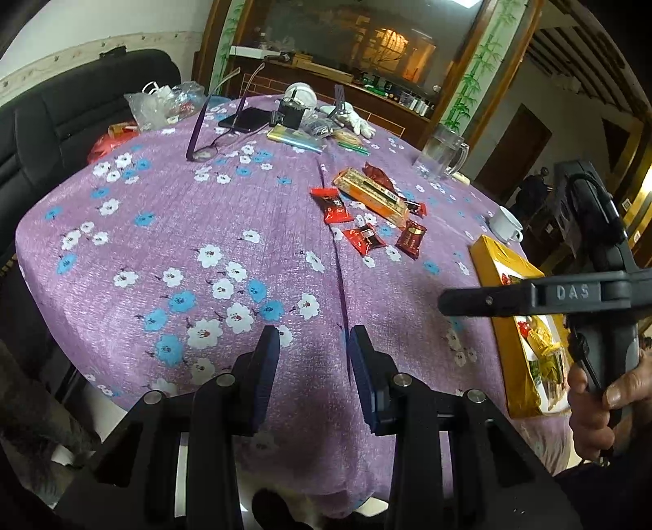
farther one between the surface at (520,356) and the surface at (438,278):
The surface at (438,278).
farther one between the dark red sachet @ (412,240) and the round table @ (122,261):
The dark red sachet.
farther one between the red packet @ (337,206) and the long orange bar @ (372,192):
The long orange bar.
